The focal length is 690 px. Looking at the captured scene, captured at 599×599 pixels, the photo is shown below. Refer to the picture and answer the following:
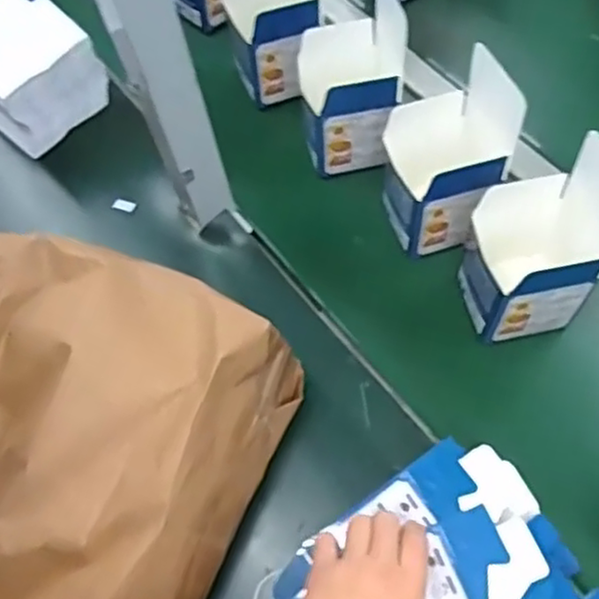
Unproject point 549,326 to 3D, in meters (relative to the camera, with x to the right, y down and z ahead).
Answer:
(0.220, 0.024, 0.601)

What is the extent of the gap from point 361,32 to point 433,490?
1.397ft

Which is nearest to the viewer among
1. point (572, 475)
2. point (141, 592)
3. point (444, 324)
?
point (141, 592)

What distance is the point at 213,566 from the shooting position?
1.659 ft

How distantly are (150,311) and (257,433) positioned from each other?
0.121 metres

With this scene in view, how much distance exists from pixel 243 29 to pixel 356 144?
0.183 m

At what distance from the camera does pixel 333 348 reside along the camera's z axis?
2.052ft

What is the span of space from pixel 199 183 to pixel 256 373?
0.209 m

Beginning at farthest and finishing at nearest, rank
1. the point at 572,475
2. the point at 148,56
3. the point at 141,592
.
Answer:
1. the point at 572,475
2. the point at 148,56
3. the point at 141,592

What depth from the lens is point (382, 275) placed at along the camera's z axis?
67.1 centimetres

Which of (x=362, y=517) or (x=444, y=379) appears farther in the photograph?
(x=444, y=379)

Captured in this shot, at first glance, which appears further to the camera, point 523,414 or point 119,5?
point 523,414

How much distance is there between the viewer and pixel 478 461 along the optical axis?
1.685ft

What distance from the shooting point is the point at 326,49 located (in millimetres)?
657

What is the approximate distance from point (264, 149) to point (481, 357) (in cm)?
32.6

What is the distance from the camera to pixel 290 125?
0.758 meters

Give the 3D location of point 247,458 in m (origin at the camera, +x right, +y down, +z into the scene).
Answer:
(-0.038, 0.117, 0.521)

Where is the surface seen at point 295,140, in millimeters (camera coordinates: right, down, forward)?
(-4, -176, 759)

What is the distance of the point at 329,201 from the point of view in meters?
0.710

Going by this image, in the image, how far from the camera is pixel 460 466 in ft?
1.677

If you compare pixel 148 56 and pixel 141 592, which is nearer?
pixel 141 592

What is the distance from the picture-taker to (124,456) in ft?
1.546

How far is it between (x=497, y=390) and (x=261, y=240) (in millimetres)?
265
